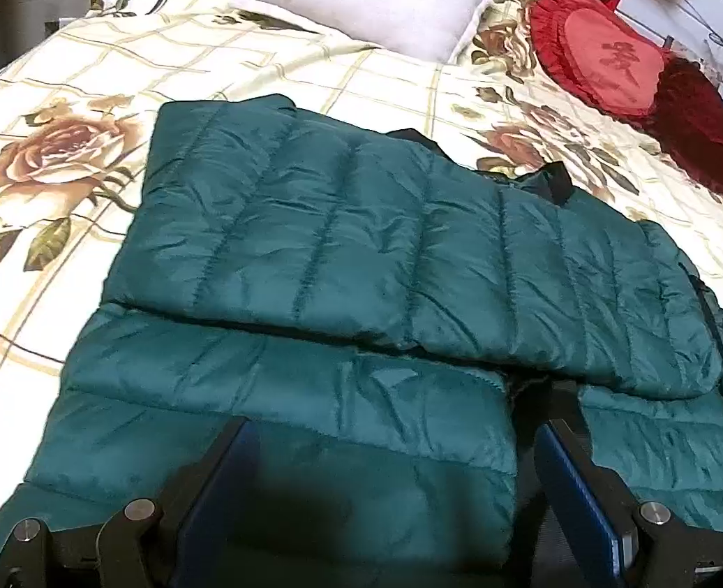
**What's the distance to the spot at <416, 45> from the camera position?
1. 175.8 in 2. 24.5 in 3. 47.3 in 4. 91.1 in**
2

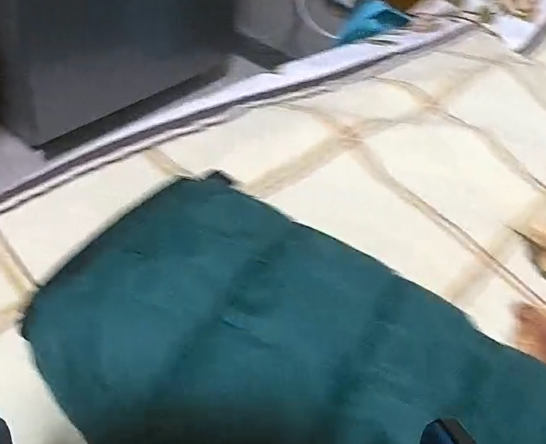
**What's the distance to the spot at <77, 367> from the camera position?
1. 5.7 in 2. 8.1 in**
1

